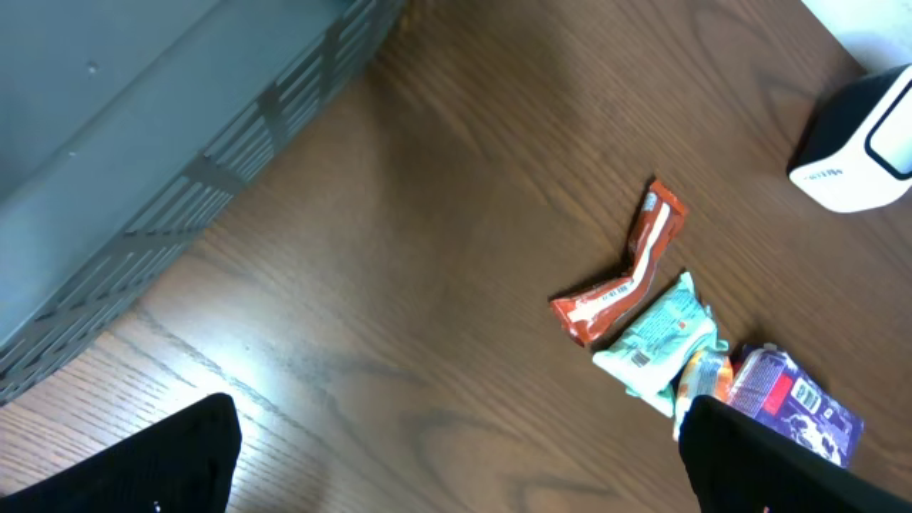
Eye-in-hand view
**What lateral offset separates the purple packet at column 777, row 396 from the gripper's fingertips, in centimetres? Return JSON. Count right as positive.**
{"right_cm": 28.2}

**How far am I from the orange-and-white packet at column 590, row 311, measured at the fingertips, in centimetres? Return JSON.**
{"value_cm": 31.8}

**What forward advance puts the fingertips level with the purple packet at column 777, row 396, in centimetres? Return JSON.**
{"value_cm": 24.2}

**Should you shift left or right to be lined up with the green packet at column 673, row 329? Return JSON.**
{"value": "right"}

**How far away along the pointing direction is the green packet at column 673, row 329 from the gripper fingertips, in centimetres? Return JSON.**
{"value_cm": 27.1}

